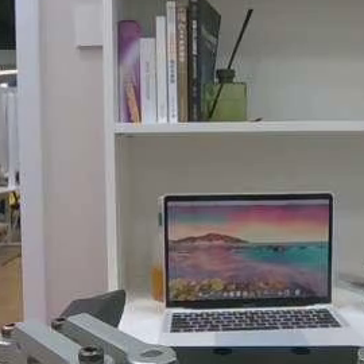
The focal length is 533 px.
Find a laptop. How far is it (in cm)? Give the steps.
Pixel: (248, 264)
Edges: (165, 269), (332, 269)
Size in pixels = 332 - 165 = 167 px
Real size ~ 30.0 cm
Depth = focal length * real size / size in pixels = 533 * 30.0 / 167 = 95.7 cm
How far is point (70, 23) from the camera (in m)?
1.231
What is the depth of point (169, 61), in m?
1.046
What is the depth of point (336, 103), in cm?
125.0
